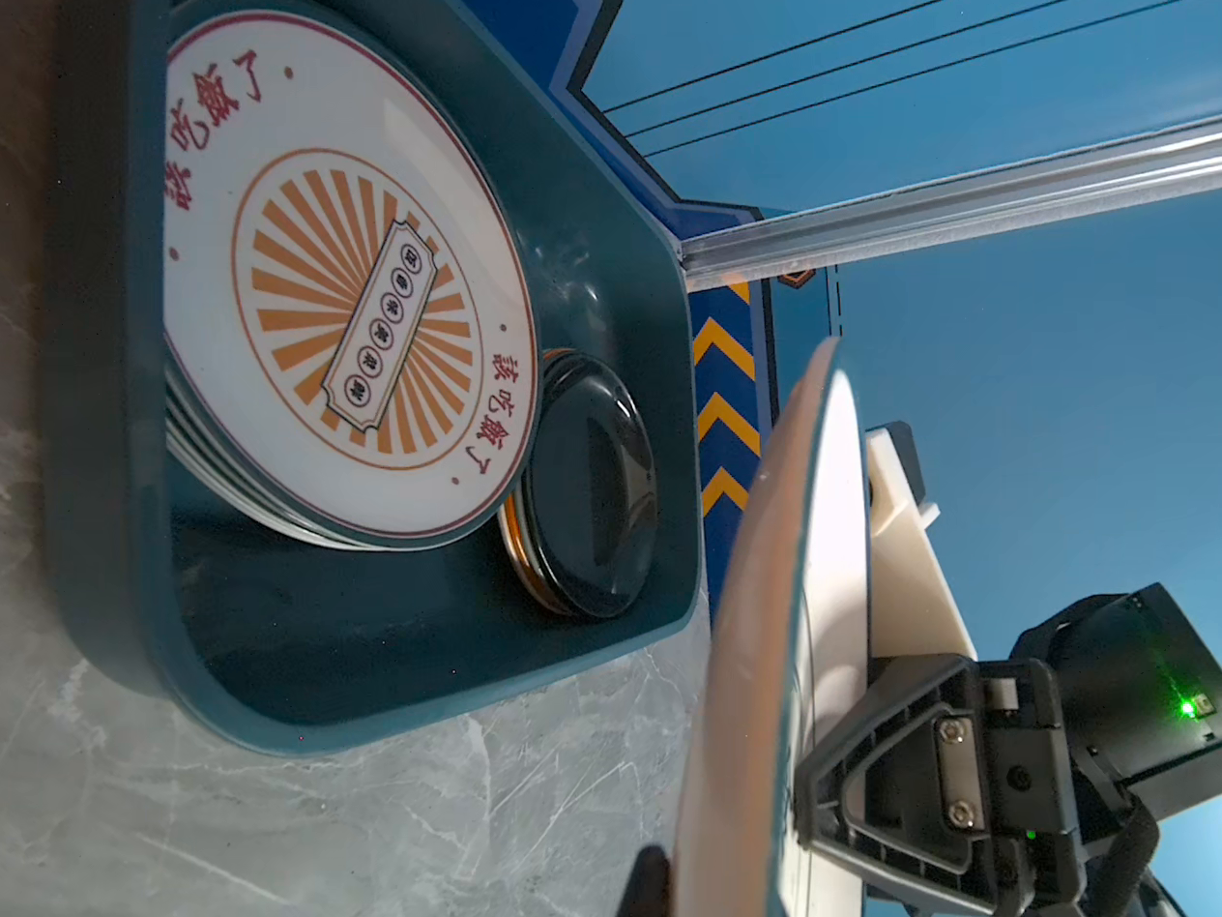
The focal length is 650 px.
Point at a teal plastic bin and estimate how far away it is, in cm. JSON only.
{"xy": [107, 364], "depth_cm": 14.5}
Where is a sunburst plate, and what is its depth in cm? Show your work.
Location: (347, 283)
Endpoints: (350, 38), (350, 549)
Apparent size = 549 - 38 = 511 px
Physical size ≈ 17.8 cm
Distance = focal length · physical size / apparent size = 650 · 17.8 / 511 = 22.6 cm
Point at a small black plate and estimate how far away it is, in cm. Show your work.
Location: (594, 485)
Endpoints: (557, 612), (622, 383)
Apparent size = √((622 - 557)² + (612 - 383)²) = 238 px
Physical size ≈ 14.5 cm
Distance = focal length · physical size / apparent size = 650 · 14.5 / 238 = 39.6 cm
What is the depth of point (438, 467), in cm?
27.8
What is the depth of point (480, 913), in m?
0.335
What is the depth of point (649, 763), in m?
0.533
